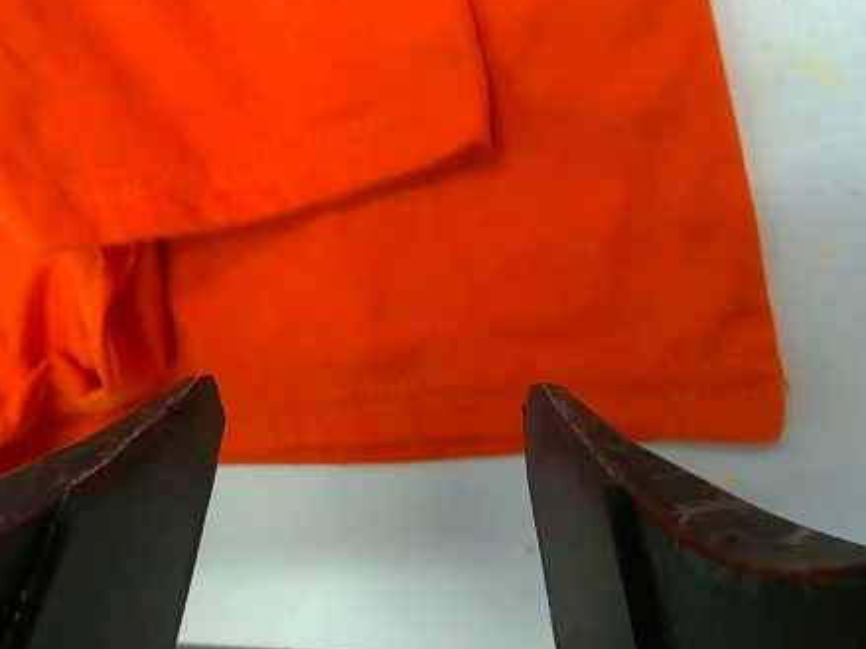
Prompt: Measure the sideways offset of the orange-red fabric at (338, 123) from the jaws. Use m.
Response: 0.011 m left

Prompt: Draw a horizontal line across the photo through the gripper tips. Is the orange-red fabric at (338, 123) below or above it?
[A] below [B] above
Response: [B]

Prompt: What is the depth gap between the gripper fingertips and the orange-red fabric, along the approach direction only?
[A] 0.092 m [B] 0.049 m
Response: [A]

